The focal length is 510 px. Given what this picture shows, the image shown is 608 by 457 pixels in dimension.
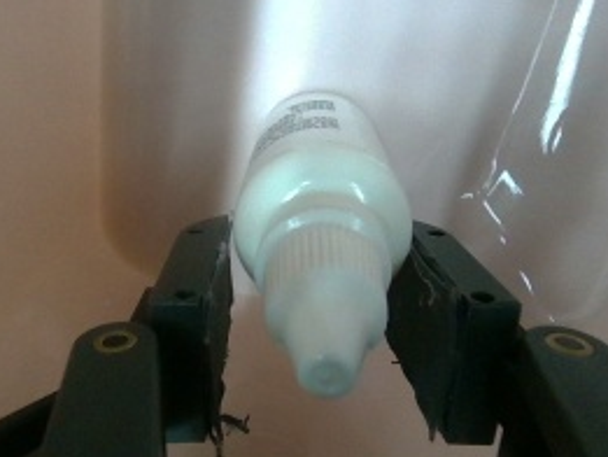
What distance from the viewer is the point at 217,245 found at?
0.306 feet

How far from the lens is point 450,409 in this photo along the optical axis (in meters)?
0.08

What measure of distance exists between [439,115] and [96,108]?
86 millimetres

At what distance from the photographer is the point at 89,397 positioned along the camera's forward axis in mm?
58

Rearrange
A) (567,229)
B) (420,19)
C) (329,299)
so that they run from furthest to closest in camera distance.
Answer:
(567,229), (420,19), (329,299)

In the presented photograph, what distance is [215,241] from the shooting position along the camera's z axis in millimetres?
95

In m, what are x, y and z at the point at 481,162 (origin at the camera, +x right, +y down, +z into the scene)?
(0.044, -0.017, 0.132)

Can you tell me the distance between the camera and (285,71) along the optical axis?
0.12 meters

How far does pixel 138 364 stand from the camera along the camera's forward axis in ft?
0.21

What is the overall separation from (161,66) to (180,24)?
11 mm

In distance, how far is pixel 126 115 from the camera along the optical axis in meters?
0.13

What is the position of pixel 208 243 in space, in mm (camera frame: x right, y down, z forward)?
(-18, 3, 94)

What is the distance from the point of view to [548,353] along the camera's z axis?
0.227 feet

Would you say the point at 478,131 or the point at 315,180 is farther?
the point at 478,131

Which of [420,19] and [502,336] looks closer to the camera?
[502,336]

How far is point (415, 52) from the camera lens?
12.1 centimetres

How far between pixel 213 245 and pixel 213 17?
5.8 centimetres

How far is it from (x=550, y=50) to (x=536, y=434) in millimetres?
90

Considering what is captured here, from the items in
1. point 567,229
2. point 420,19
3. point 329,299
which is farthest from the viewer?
point 567,229

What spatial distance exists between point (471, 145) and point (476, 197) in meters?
0.01

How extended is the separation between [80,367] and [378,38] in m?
0.10

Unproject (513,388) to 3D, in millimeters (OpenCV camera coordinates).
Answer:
(28, 22, 71)

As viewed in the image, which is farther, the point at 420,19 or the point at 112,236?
the point at 112,236
